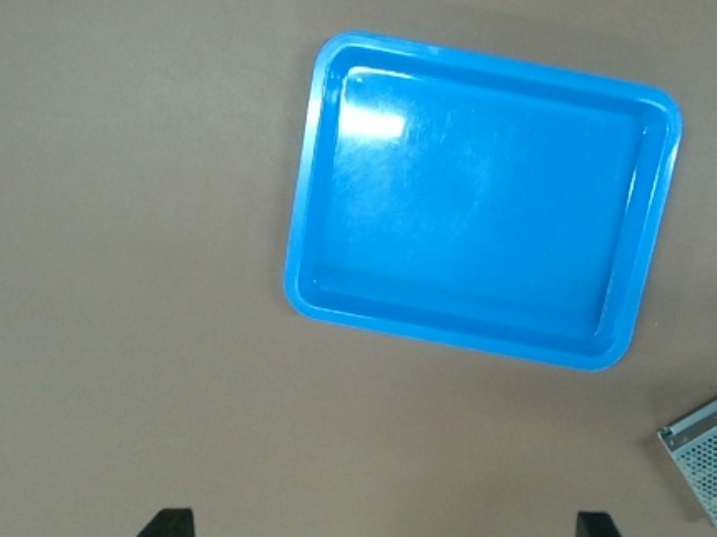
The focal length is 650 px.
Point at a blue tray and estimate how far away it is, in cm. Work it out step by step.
Position in the image: (481, 195)
Opposite edges: (301, 169), (655, 234)
Size in the image = sqrt((655 - 301)^2 + (234 - 169)^2) = 360 px
Actual size: about 33.0 cm
Depth = focal length * actual size / size in the image = 650 * 33.0 / 360 = 59.6 cm
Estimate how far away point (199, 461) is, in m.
0.679
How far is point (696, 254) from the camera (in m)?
0.625
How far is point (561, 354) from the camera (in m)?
0.616
